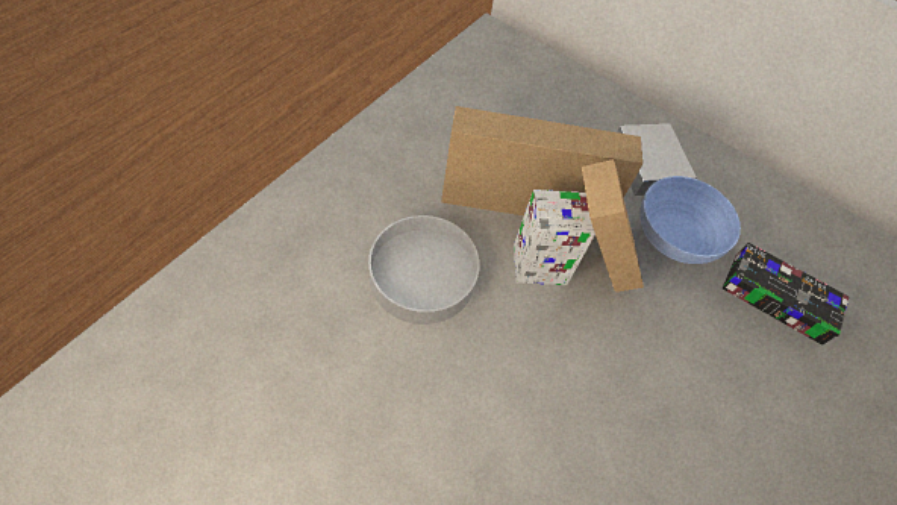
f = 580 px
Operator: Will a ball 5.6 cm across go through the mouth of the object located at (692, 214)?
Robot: yes
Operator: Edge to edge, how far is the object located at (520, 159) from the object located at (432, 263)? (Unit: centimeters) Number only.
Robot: 4.6
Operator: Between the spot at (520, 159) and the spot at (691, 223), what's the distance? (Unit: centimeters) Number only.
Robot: 27.2
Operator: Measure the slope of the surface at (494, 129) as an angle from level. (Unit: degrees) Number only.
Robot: 1
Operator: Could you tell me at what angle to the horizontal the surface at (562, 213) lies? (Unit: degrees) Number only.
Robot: 0
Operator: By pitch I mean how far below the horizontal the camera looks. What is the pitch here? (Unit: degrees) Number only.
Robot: 58
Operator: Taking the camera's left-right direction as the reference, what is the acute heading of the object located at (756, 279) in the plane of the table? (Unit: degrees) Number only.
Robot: 34
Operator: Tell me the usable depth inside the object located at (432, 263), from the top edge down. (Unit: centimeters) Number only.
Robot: 2.8
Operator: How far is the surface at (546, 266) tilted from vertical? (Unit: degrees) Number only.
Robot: 0
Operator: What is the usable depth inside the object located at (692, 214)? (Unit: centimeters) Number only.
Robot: 4.6
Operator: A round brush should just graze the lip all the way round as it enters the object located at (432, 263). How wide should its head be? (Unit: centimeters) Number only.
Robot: 12.2
